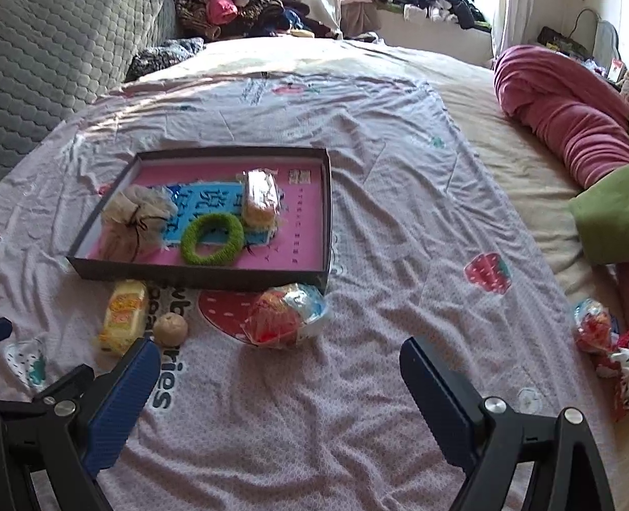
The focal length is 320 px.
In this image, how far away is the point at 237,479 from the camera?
6.97 inches

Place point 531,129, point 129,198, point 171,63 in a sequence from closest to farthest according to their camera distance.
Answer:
point 129,198
point 531,129
point 171,63

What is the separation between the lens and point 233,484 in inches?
6.88

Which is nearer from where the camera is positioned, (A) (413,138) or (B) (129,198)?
(B) (129,198)

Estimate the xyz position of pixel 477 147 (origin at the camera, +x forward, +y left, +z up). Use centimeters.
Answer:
(55.0, -33.5, 21.5)

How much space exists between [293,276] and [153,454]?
199 millimetres

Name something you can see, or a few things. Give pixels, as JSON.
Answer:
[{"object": "pink blanket", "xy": [593, 139]}]

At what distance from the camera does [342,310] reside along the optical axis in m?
0.29

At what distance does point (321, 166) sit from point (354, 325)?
0.834 ft

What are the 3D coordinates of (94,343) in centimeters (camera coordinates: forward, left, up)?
(24.7, 21.4, -8.9)

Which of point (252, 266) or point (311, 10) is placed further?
point (311, 10)

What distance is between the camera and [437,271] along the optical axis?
0.33 m

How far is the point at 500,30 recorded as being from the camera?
1.81 meters

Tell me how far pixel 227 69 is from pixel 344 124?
615mm

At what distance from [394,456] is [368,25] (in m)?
2.75

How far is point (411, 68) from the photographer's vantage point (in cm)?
96.8

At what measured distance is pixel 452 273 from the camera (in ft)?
1.07

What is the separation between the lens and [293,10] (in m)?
1.62
